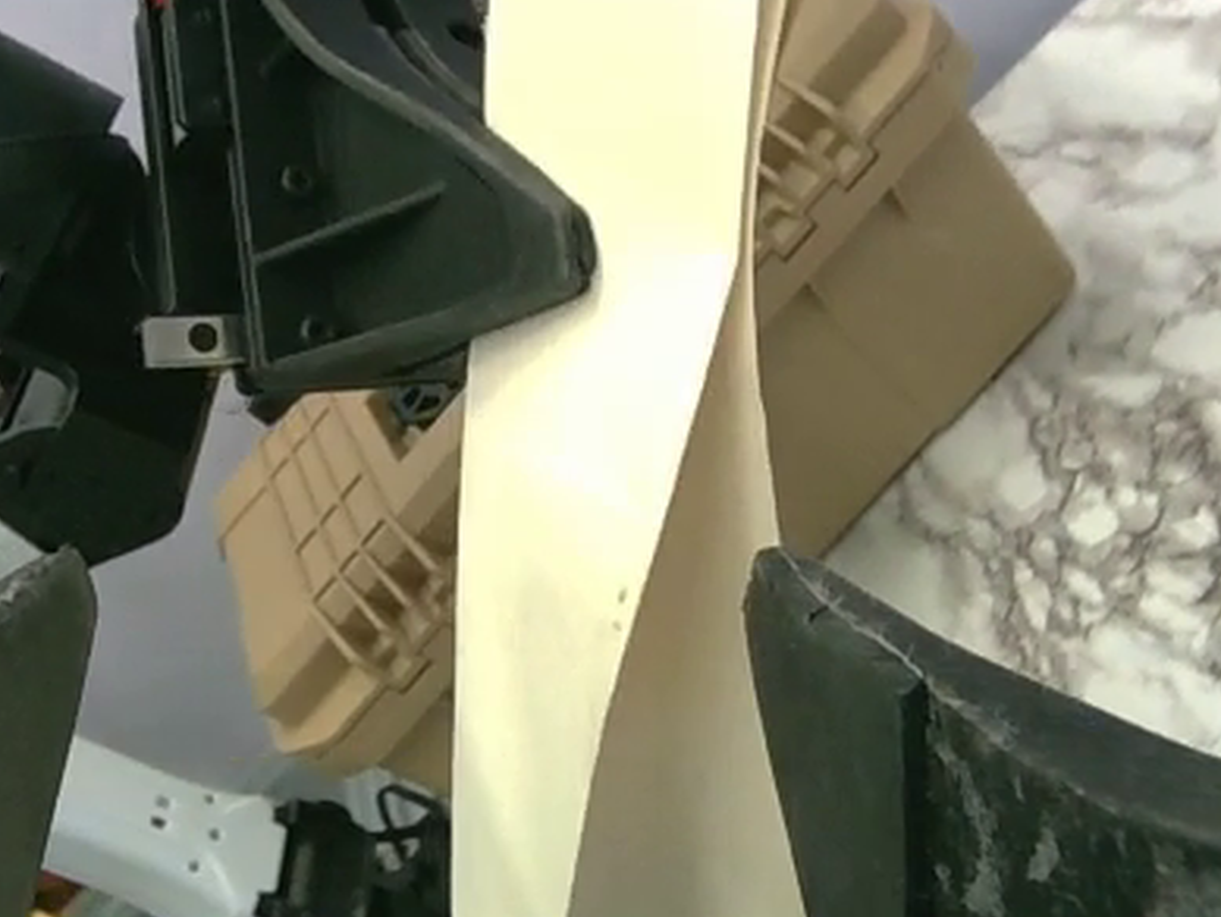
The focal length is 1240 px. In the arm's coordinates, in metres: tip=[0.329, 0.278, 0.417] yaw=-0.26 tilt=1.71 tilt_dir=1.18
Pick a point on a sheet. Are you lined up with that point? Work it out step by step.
Sheet: pixel (616, 482)
Spot straight below the gripper: (611, 716)
Gap right in the image ≈ 0.017 m
Gap up in the image ≈ 0.022 m
Image right, in the arm's axes = (cos(yaw), sin(yaw)) = (cos(-0.26), sin(-0.26)) = (0.966, -0.257)
Image up, in the arm's axes = (-sin(yaw), cos(yaw)) = (0.257, 0.966)
Move = gap right * image right + gap up * image up = 0.017 * (0.966, -0.257) + 0.022 * (0.257, 0.966) = (0.022, 0.017) m
Target = tip + move = (0.329, 0.278) + (0.022, 0.017) = (0.351, 0.295) m
Distance to move = sqrt(0.022^2 + 0.017^2) = 0.028 m
Lined up (within 0.02 m)? 0.028 >= 0.02, so no
